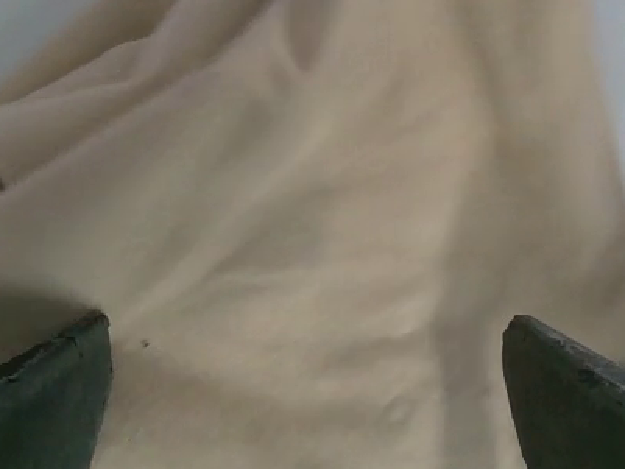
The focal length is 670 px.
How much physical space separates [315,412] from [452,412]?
6.3 centimetres

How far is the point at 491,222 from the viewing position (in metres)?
0.242

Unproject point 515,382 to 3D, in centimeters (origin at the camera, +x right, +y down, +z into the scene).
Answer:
(4.2, 3.1, 13.9)

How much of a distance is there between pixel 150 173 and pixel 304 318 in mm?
71

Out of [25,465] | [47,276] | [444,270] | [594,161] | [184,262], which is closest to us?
[25,465]

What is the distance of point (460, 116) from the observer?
223 millimetres

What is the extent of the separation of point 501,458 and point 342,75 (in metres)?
0.169

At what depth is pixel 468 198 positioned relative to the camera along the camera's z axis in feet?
0.763

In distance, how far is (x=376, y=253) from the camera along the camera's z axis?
0.210 m

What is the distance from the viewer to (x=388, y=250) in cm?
21.4

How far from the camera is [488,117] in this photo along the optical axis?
0.230 m

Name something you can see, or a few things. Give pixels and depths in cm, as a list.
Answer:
- tan t-shirt (317, 169): 18.9 cm

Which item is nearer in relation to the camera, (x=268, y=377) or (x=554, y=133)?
(x=268, y=377)

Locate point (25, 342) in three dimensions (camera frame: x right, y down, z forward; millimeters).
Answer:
(-61, 23, 142)

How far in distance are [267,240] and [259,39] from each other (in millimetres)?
54

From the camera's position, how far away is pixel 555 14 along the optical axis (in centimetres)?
23.4

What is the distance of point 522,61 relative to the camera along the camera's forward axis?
230 mm

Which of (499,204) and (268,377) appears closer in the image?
(268,377)
